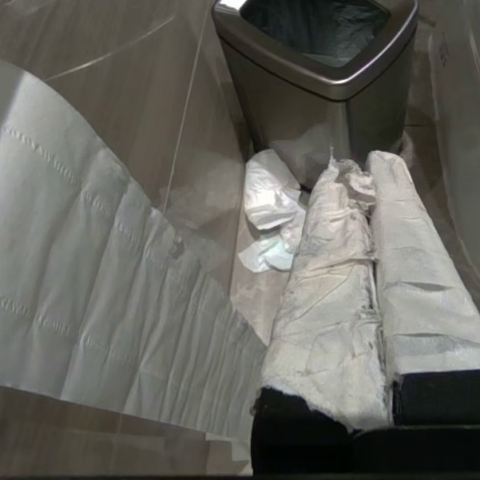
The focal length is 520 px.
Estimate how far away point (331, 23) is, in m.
0.727
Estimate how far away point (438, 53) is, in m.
0.925
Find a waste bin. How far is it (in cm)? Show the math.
Pixel: (315, 20)
Endpoints: (235, 86), (415, 28)
Size in the image = sqrt((415 - 235)^2 + (86 - 28)^2) = 189 px
Physical size ≈ 25.1 cm
Distance from the camera = focal length * physical size / size in the image = 520 * 25.1 / 189 = 69.1 cm
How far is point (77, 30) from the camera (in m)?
0.382
